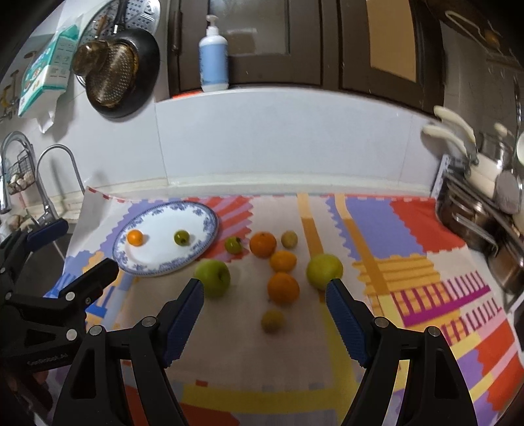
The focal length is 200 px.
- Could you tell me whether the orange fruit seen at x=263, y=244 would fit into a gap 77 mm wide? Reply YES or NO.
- YES
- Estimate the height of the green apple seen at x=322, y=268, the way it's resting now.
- 45 mm
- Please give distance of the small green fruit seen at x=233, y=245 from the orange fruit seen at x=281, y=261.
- 81 mm
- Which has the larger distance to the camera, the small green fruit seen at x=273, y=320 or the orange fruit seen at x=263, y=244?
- the orange fruit
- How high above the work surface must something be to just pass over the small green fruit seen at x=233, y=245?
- 23 mm
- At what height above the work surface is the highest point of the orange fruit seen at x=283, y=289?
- 35 mm
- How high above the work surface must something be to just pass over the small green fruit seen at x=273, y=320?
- 22 mm
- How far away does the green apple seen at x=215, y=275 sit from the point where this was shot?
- 232 mm
